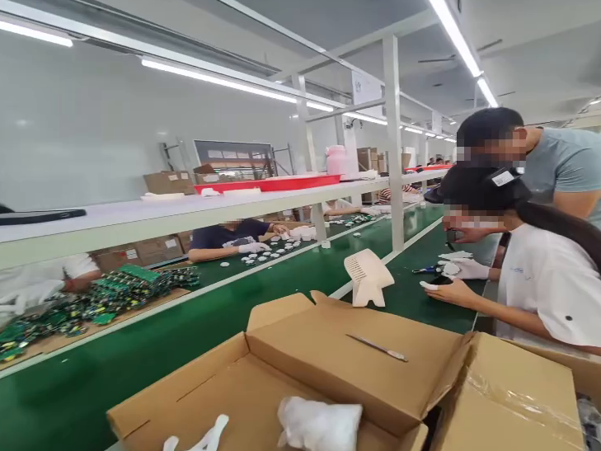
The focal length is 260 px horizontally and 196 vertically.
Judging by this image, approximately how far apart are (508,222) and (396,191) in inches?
20.11

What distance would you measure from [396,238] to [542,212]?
66.2 centimetres

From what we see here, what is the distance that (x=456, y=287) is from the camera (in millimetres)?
688

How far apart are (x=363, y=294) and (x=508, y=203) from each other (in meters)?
0.493

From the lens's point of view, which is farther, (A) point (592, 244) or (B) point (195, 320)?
(B) point (195, 320)

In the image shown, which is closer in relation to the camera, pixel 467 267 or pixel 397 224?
pixel 467 267

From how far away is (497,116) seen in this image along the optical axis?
0.782 m

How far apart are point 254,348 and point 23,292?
28.41 inches

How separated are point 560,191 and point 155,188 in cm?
359.4

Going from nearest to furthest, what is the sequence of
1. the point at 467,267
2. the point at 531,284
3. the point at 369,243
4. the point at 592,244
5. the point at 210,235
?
the point at 592,244 → the point at 531,284 → the point at 467,267 → the point at 210,235 → the point at 369,243

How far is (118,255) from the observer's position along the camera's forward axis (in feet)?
11.034

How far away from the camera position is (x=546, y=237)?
510 mm

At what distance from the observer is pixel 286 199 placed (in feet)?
2.159

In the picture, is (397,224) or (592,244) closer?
(592,244)

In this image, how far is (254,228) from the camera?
1.719 m

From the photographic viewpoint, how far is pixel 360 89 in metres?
1.192

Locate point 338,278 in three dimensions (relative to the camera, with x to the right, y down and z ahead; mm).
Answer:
(218, 397, 1458)

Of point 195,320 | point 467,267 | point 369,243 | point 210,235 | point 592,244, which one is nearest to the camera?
point 592,244

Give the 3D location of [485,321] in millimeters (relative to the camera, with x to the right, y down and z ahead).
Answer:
(639, 440, 855)

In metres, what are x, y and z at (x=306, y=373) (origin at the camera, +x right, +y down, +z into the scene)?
(0.013, 0.360, 0.477)

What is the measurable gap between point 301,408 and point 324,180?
0.683 meters

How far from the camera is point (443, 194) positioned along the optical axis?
0.759m

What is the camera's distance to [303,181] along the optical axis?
2.381 feet
